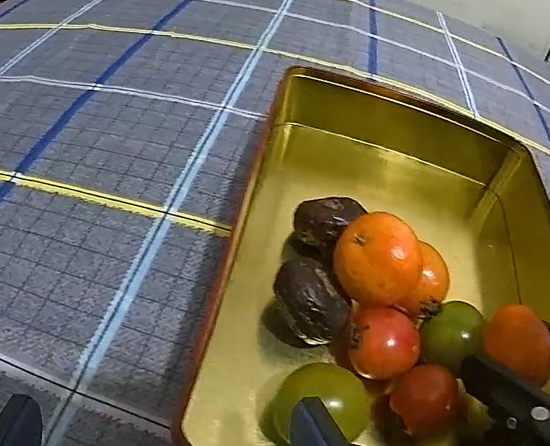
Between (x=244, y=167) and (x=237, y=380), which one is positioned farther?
(x=244, y=167)

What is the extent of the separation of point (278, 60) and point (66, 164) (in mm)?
211

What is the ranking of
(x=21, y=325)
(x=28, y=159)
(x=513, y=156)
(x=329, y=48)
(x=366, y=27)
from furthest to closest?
(x=366, y=27)
(x=329, y=48)
(x=513, y=156)
(x=28, y=159)
(x=21, y=325)

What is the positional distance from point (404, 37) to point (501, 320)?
15.86 inches

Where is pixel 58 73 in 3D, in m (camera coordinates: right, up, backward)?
(-0.172, 0.132, -0.320)

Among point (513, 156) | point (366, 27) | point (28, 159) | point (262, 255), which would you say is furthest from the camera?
point (366, 27)

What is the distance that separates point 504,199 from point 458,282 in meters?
0.10

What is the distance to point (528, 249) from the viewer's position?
0.24 metres

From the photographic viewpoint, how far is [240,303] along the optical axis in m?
0.20

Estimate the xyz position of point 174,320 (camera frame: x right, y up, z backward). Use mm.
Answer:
(-46, -45, -194)

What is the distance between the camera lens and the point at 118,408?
0.16m

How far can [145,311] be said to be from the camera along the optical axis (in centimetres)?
19.4

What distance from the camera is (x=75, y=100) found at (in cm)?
29.6

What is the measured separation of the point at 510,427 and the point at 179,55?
351mm

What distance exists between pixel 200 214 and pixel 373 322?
4.41 inches

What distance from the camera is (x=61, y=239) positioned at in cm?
21.2

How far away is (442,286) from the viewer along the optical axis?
201 millimetres

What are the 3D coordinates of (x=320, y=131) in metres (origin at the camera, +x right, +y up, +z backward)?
(0.033, 0.063, -0.300)

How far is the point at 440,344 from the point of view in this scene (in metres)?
0.18

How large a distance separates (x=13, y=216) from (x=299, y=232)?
158 mm

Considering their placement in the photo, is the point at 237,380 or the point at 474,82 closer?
the point at 237,380

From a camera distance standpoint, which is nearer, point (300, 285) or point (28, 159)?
point (300, 285)

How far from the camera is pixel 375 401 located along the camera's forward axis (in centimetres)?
18.5
